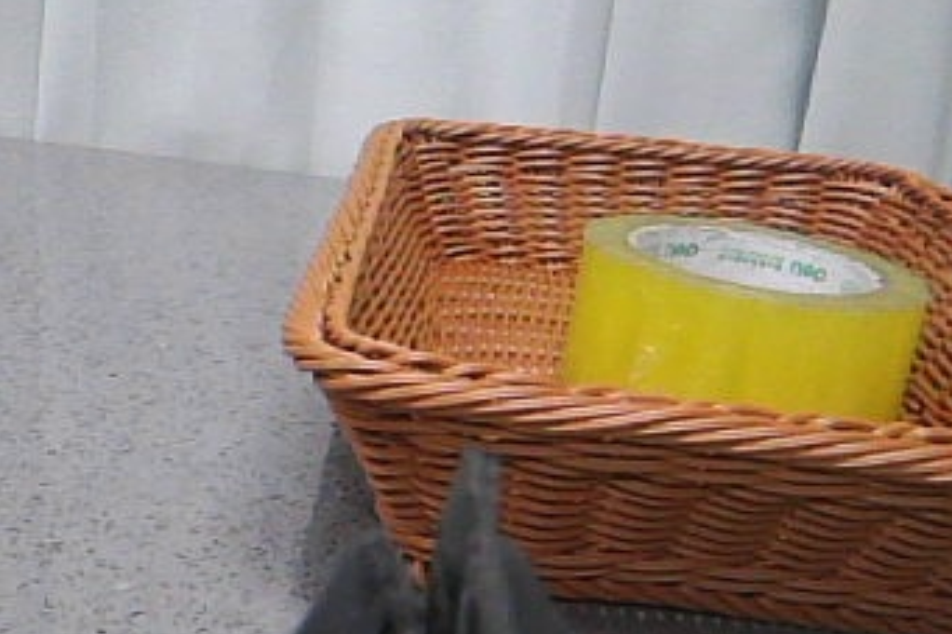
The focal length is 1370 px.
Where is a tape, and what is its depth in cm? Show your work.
Location: (744, 314)
Edges: (575, 293), (919, 338)
Span in the image = sqrt((919 - 575)^2 + (338 - 293)^2) = 347 px
Physical span: about 10.5 cm
Distance from the camera = focal length * physical span / span in the image = 1370 * 10.5 / 347 = 41.5 cm
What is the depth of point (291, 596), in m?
0.333
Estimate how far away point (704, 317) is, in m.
0.402
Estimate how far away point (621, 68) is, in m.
0.760
